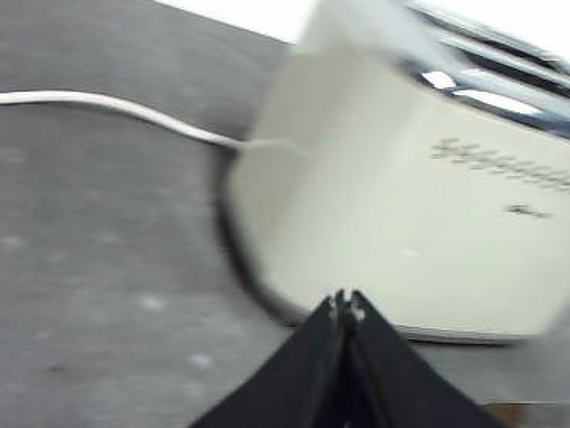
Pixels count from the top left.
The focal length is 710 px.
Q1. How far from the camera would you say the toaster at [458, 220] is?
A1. about 15.1 inches

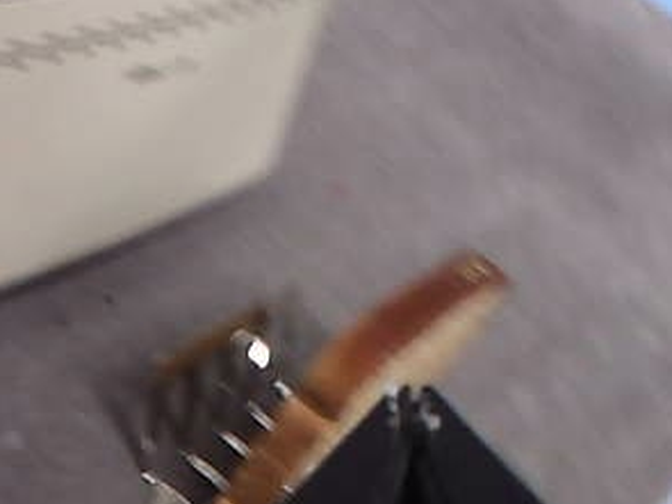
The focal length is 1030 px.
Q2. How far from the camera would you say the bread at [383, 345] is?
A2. about 12.7 inches

